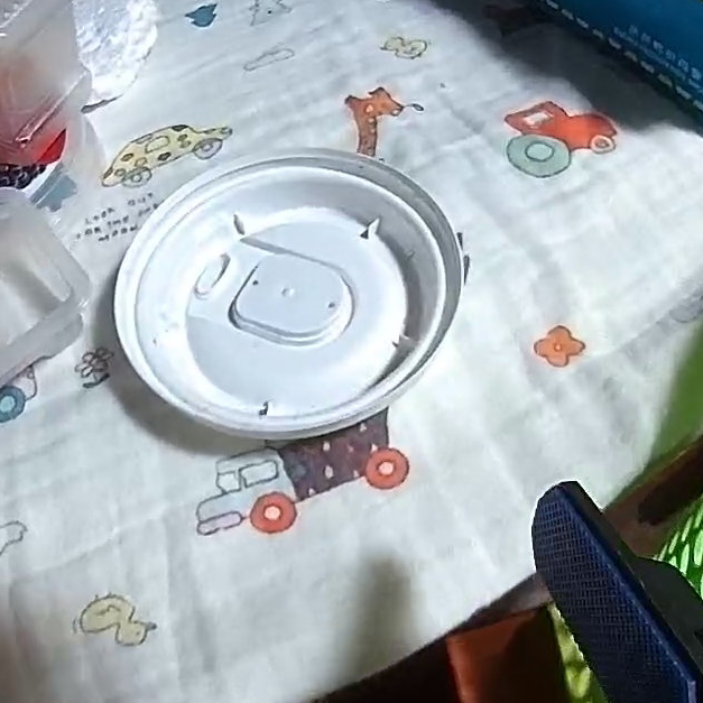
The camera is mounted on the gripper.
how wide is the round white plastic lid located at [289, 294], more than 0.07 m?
Yes.

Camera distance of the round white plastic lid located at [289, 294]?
20.6 cm.

